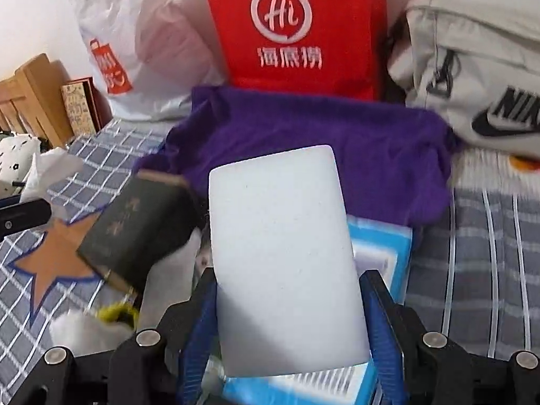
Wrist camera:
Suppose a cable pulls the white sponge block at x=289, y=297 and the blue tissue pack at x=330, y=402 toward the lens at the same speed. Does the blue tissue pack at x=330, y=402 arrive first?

no

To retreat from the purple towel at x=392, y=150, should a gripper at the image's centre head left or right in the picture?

left

